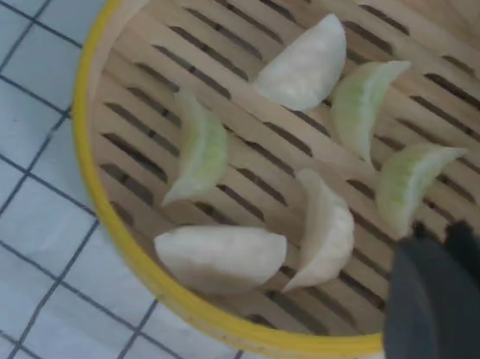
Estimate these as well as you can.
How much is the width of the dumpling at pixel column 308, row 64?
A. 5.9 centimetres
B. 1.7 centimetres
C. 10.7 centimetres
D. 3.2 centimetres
D. 3.2 centimetres

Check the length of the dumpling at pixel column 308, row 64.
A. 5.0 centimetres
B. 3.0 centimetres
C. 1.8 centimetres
A. 5.0 centimetres

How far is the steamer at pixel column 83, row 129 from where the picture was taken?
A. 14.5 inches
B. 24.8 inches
A. 14.5 inches

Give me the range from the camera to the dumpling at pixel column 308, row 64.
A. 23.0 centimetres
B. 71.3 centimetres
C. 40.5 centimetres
C. 40.5 centimetres

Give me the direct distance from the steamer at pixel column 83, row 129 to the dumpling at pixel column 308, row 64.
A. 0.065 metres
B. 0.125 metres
B. 0.125 metres

